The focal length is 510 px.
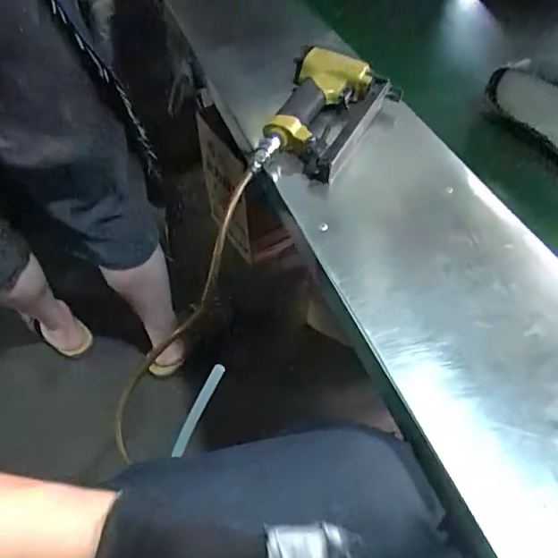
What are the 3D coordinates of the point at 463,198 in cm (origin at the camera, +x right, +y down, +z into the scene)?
(21.2, -9.2, 58.5)

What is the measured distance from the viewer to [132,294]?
1.102 m

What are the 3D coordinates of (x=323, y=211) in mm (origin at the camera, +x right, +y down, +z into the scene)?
(49, -75, 564)

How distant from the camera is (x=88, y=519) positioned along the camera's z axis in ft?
0.999

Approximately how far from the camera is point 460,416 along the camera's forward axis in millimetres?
413

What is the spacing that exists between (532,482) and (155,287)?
85.6cm

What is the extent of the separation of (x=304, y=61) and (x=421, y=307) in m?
0.394

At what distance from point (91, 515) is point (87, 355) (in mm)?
986

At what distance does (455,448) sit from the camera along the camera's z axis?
40.4cm

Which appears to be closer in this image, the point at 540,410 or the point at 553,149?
the point at 540,410

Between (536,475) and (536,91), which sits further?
(536,91)

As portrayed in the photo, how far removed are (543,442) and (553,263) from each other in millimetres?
211

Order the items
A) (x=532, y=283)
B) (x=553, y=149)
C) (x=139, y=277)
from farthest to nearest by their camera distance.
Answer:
(x=139, y=277) → (x=553, y=149) → (x=532, y=283)

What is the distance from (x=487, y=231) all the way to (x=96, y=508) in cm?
45.5

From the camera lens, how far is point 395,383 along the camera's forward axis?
0.437 metres

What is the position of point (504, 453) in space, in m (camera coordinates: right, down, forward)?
(0.175, 0.135, 0.394)

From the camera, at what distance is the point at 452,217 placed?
1.838 feet

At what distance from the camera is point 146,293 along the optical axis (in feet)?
3.638

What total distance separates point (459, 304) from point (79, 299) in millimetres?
864

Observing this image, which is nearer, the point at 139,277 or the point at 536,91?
the point at 536,91

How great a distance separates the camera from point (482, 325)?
0.457 meters

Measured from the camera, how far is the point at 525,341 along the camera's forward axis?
17.58 inches

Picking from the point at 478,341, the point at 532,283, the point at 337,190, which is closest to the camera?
the point at 478,341
